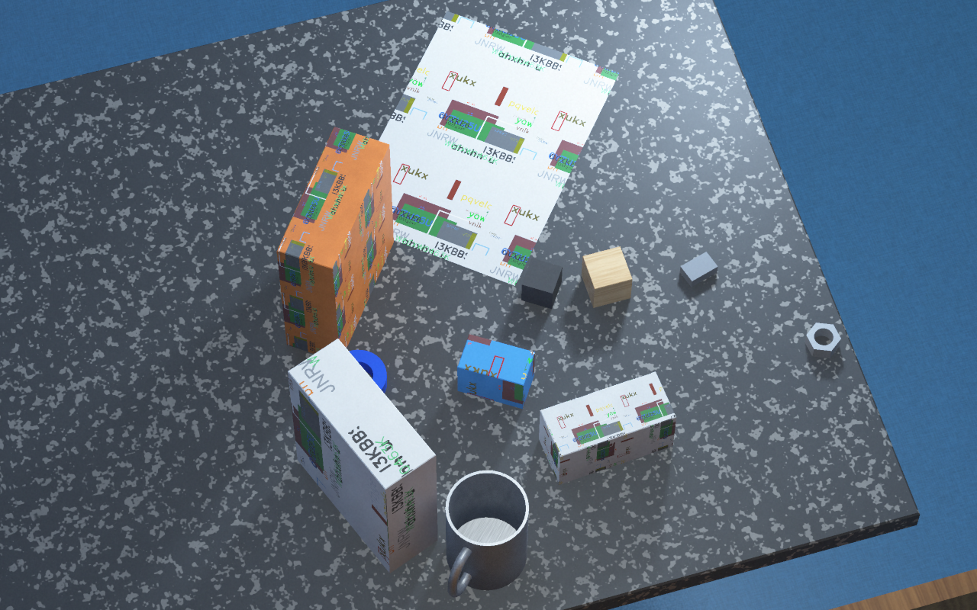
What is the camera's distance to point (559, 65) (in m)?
3.478

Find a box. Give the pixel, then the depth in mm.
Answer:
[364,455], 3019 mm

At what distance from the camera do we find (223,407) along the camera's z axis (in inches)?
128.69

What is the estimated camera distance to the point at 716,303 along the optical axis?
3.332 m

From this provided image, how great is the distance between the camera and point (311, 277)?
3.149 metres

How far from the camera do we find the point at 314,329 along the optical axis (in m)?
3.248

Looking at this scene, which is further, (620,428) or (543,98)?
(543,98)

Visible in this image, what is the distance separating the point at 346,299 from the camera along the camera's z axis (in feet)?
10.585

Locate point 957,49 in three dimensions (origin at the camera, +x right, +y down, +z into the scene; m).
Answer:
(0.691, -0.376, 4.579)

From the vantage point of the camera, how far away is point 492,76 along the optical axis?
11.384 ft

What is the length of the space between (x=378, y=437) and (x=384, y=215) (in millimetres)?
332

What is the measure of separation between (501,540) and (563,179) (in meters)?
0.501

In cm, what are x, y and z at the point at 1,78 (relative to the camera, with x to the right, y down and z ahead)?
(-71.3, -33.2, 454.6)

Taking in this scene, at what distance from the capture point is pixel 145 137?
3.429m

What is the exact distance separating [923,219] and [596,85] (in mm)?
1102

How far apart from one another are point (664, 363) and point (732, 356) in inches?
2.87

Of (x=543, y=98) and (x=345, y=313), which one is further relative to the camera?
(x=543, y=98)
